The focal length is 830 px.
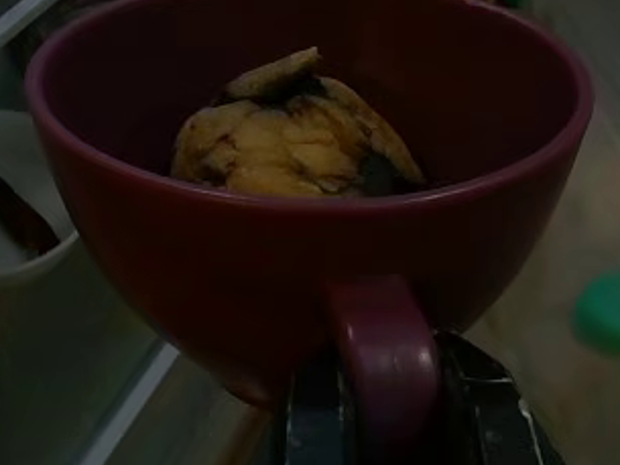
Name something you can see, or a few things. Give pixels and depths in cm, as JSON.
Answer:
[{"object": "maroon cup", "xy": [307, 163], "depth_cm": 14.5}]

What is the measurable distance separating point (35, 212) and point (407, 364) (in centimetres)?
56.8

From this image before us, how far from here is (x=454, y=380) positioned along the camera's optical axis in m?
0.091

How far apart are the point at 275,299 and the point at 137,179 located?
23 mm

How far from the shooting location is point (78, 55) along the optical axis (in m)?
0.150

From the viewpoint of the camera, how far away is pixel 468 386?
8.8cm

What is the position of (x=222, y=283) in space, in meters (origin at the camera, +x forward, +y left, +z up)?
(0.107, 0.011, -0.006)

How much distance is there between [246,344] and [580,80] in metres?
0.065

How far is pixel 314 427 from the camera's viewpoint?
0.084 metres

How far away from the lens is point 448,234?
103mm

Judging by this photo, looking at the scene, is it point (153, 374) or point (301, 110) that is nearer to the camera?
point (301, 110)

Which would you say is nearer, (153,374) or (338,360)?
(338,360)

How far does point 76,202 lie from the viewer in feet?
0.385

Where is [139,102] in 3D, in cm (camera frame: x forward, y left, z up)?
(16.7, 3.4, 2.6)

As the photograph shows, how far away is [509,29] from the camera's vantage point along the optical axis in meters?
0.154

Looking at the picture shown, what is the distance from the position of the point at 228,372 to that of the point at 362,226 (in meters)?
0.045

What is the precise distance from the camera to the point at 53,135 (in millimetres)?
112

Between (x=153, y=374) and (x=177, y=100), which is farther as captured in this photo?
(x=153, y=374)
